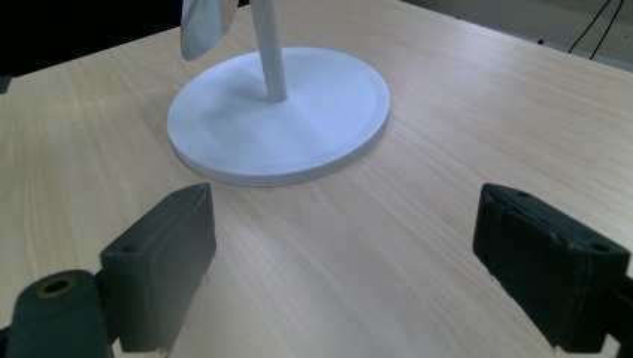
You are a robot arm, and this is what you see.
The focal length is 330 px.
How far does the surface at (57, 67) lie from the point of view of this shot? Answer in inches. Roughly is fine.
16 in.

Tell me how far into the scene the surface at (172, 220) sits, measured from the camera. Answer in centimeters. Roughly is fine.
8 cm.

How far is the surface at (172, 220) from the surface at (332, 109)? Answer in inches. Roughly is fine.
9 in.

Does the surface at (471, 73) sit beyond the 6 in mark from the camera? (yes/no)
Yes.

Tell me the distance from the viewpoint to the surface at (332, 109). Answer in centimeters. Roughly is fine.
29 cm.

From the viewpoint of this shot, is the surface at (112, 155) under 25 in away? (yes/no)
Yes.

